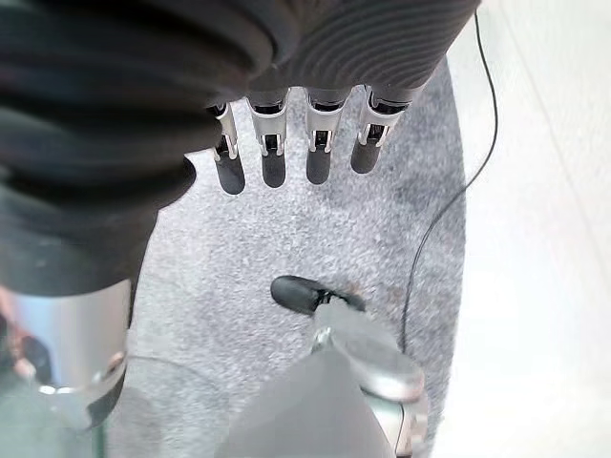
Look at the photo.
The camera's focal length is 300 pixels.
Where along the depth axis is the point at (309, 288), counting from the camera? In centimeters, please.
60.0 centimeters.

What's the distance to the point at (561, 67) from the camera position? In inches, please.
27.0 inches.

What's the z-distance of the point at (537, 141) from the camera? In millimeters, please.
660 millimeters.

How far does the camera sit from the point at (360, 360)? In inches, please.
9.8 inches.

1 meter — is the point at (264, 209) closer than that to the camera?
Yes.

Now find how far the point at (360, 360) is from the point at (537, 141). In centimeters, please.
70.9 centimeters.

